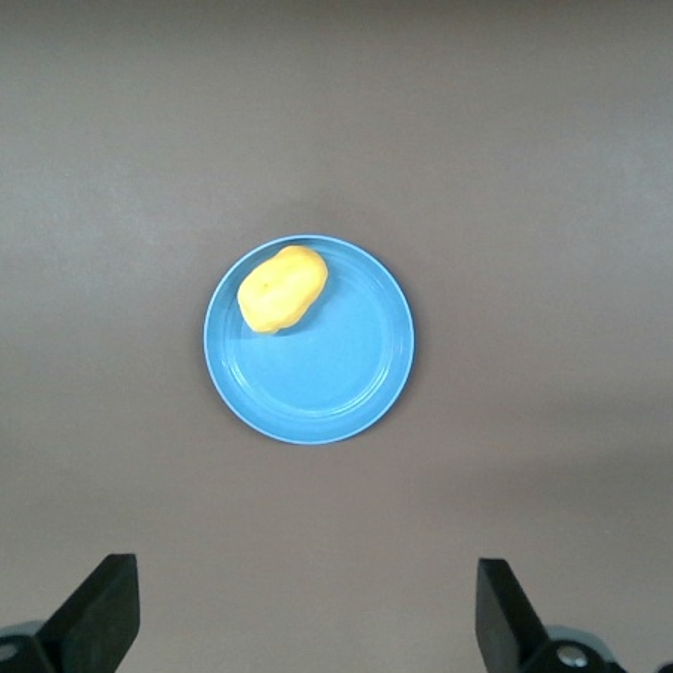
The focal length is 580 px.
- What advance is still needed to bring the fingertips level with the plate seen at <334, 372>?
A) 40.3 centimeters
B) 28.6 centimeters
- A
